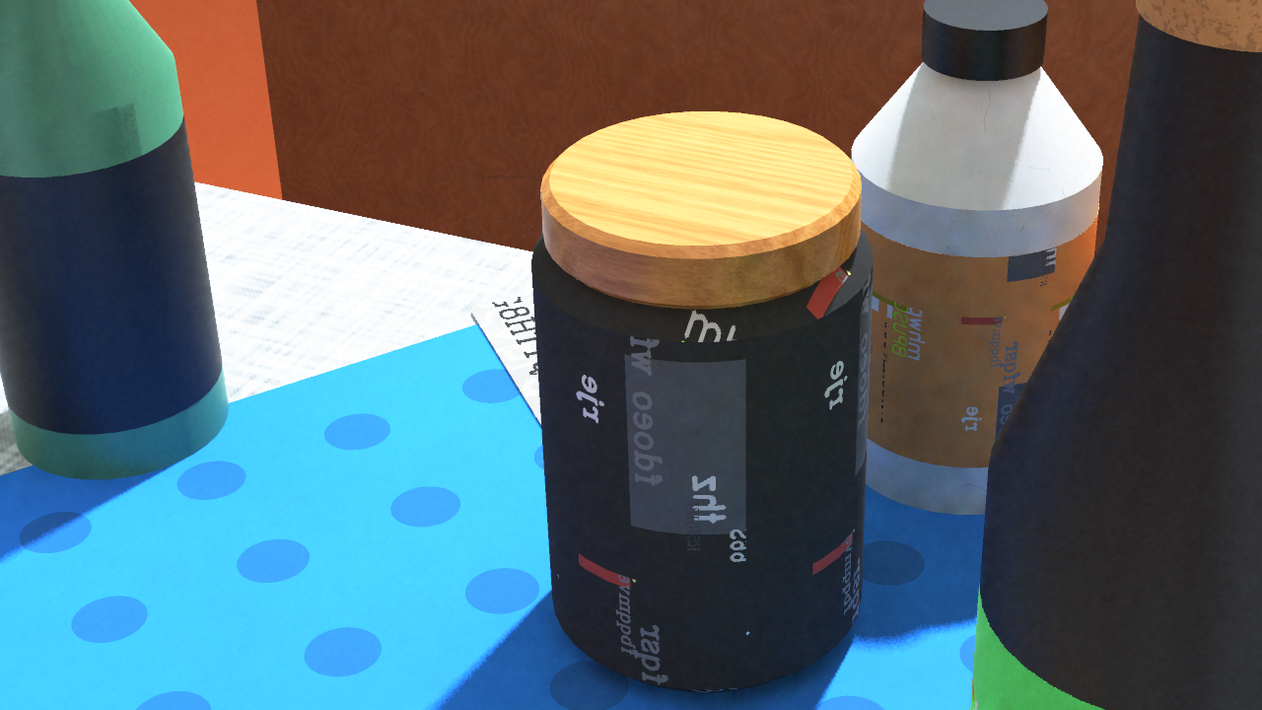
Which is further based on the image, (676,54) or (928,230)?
(676,54)

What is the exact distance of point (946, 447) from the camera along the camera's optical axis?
0.53 metres

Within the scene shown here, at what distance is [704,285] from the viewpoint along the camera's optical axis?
0.42 metres

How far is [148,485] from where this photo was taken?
22.17 inches

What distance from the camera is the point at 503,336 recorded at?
2.049ft

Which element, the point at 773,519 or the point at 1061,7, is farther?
the point at 1061,7

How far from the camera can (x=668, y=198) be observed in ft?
1.44

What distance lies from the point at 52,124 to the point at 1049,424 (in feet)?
0.99

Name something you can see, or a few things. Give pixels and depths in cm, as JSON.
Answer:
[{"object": "jar", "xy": [704, 395], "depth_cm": 43.3}]

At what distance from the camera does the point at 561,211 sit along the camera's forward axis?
1.430ft

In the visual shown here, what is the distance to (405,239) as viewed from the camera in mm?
684

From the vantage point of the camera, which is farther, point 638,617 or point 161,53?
point 161,53

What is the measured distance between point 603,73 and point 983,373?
329 mm

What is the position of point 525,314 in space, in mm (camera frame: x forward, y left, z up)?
(636, 33, 13)

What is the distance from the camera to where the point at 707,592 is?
0.46 m

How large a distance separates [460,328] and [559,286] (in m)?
0.19

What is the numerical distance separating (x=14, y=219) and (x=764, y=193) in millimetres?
206

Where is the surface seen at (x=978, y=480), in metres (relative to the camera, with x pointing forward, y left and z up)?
(0.534, -0.090, -0.033)
